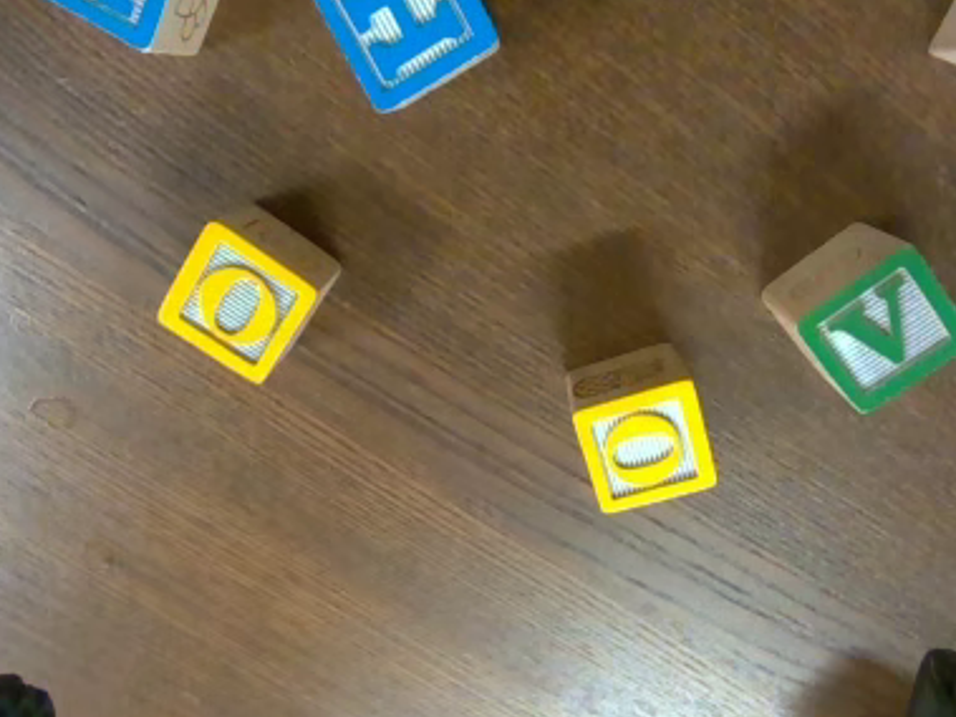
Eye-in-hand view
Prompt: With the gripper opened to 0.02 meters, will the yellow cube at [258, 276] fit between the fingers?
1: Yes
2: No
Response: 2

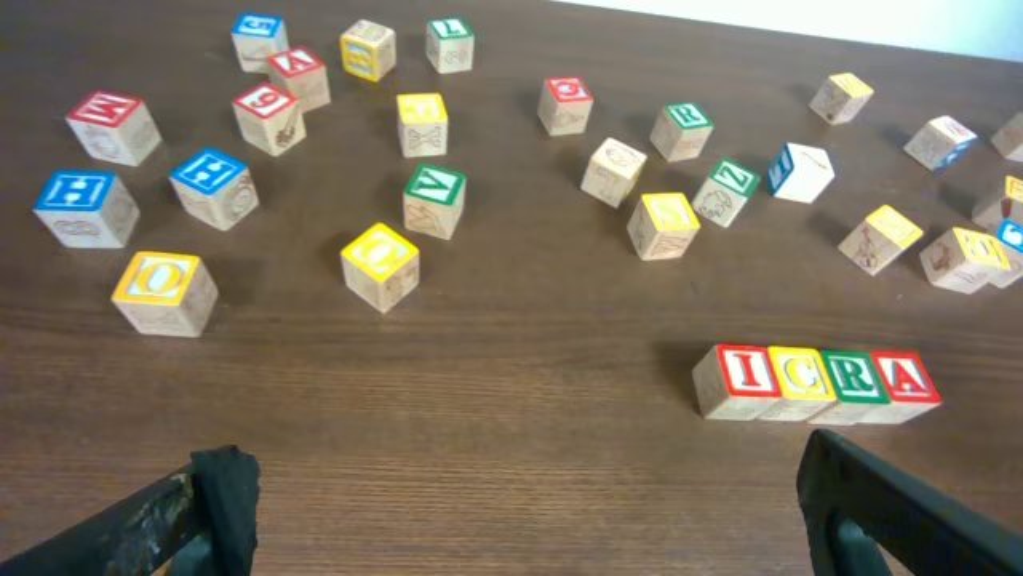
Prompt: With the gripper opened to 0.08 meters, will the red-faced cube at [112, 122] fit between the fingers?
1: No
2: Yes
Response: 2

